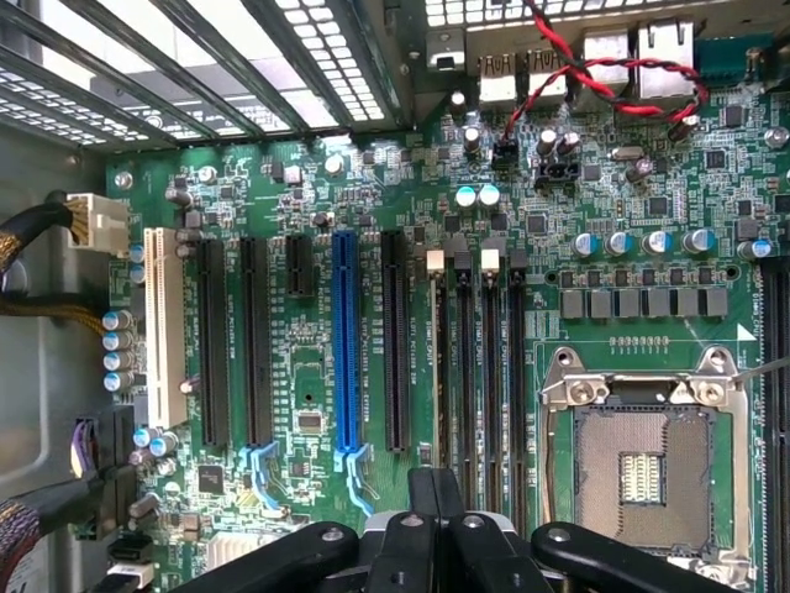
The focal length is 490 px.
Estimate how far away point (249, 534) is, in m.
0.217
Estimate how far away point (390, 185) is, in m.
0.207
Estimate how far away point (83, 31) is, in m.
0.130
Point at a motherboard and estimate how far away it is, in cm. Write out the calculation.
Position in the image: (363, 309)
Edge pixels: (114, 337), (763, 338)
Span in pixels = sqrt((763 - 114)^2 + (338 - 337)^2) = 649 px
Physical span ≈ 27.1 cm
Distance = focal length * physical span / span in pixels = 490 * 27.1 / 649 = 20.5 cm
